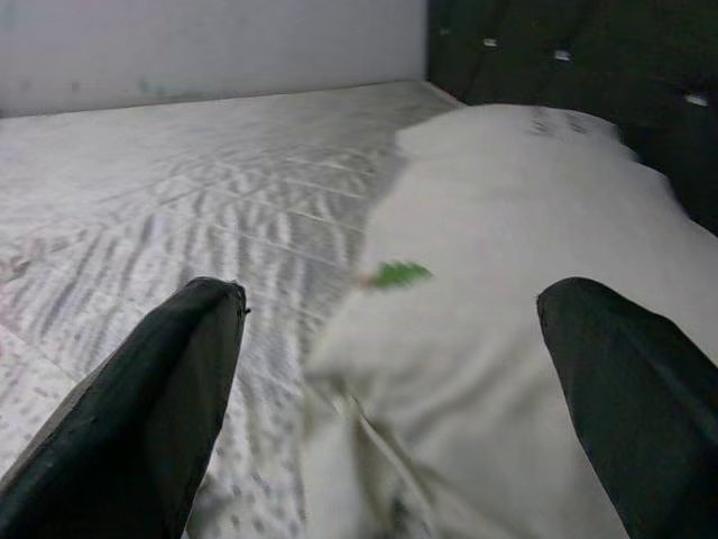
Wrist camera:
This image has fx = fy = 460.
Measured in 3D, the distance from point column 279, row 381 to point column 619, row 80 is 64cm.
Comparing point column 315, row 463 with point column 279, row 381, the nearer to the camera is point column 315, row 463.
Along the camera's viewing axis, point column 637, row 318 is 8cm out.
